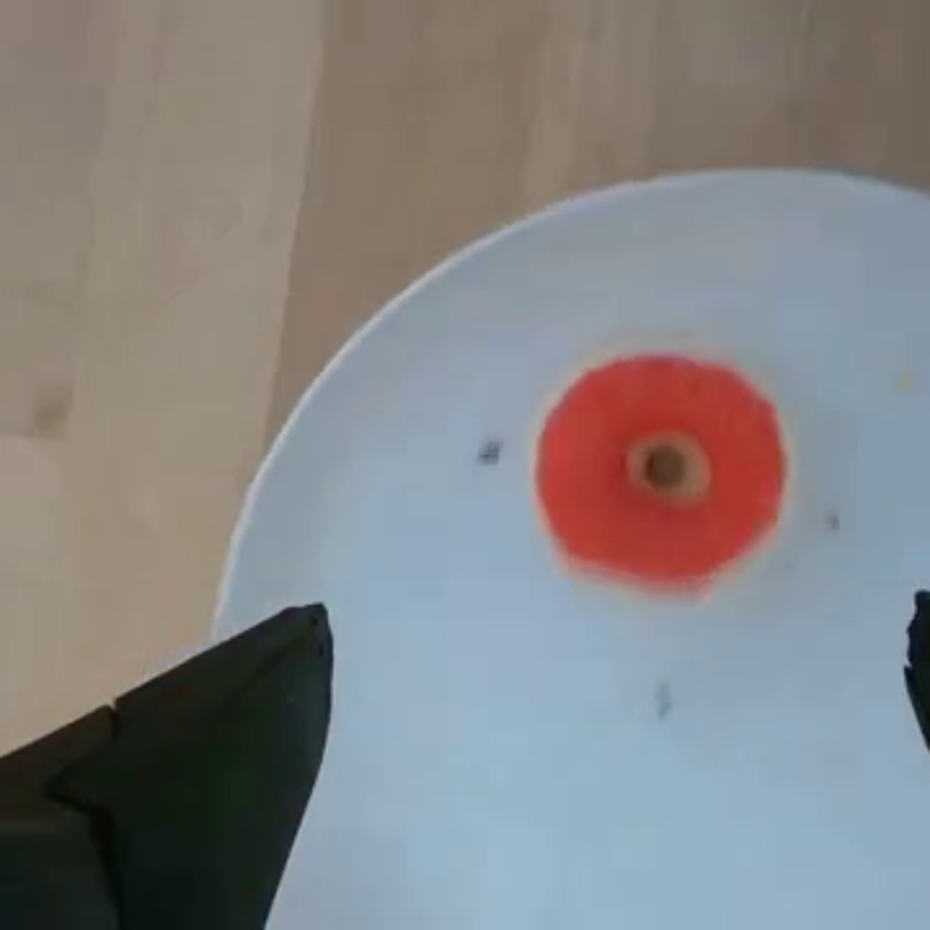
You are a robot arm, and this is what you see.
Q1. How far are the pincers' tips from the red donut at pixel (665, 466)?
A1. 52 millimeters

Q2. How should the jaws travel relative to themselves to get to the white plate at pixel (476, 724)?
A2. 23 millimeters left, 56 millimeters down, 53 millimeters forward

